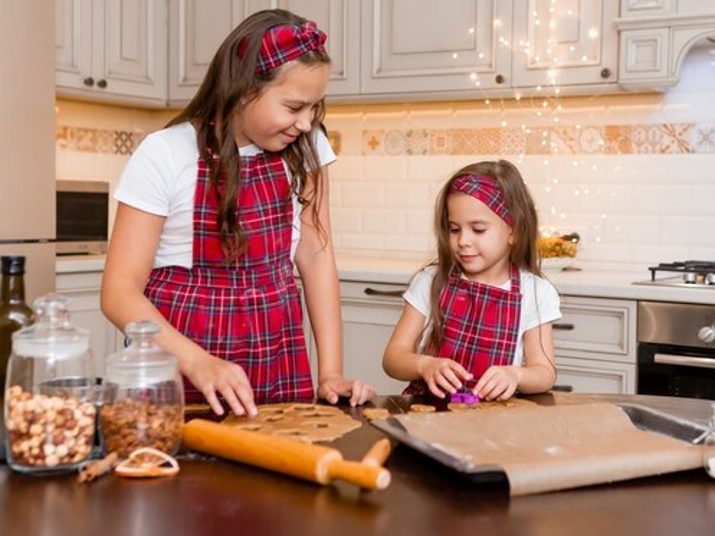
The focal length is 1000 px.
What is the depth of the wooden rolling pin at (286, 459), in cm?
109.6
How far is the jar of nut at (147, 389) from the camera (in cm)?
113.7
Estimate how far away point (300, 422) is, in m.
1.319
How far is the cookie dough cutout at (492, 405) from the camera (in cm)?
151.1
